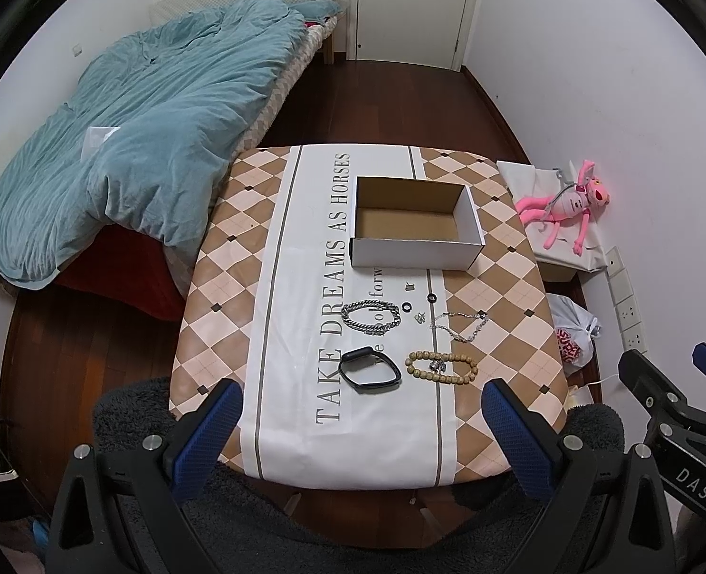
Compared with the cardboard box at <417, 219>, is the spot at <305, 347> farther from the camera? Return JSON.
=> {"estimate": false}
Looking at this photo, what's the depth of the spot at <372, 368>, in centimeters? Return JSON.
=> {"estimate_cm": 35.2}
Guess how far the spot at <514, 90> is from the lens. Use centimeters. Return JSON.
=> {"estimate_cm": 112.5}
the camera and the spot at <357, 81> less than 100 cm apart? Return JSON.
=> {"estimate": false}
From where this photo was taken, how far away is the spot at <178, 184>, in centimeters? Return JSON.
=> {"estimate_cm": 37.6}
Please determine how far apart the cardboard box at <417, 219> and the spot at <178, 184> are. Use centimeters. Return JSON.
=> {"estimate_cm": 39.0}
